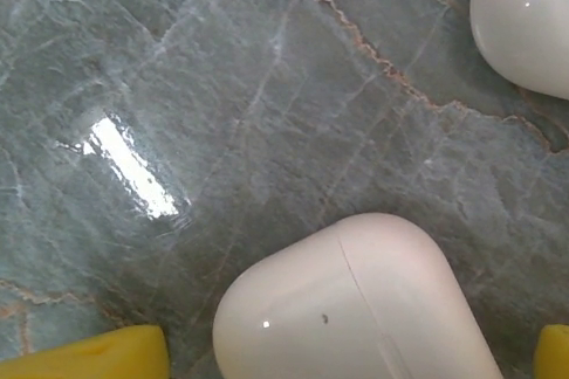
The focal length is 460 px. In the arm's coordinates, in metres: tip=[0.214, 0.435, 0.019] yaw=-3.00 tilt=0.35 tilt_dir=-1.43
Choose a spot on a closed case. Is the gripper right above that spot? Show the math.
Closed case: pixel (369, 342)
Where the gripper would land: (350, 345)
Gap right in the image ~ 0.003 m
Gap up in the image ~ 0.011 m
Image right, in the arm's axes = (cos(yaw), sin(yaw)) = (cos(-3.00), sin(-3.00)) = (-0.990, -0.141)
Image up, in the arm's axes = (-sin(yaw), cos(yaw)) = (0.141, -0.990)
Move = gap right * image right + gap up * image up = 0.003 * (-0.990, -0.141) + 0.011 * (0.141, -0.990) = (-0.001, -0.011) m
New position = tip + move = (0.214, 0.435) + (-0.001, -0.011) = (0.213, 0.424) m
Distance to move = sqrt((-0.001)**2 + (-0.011)**2) = 0.011 m
Lined up (within 0.02 m)? 0.011 < 0.02, so yes
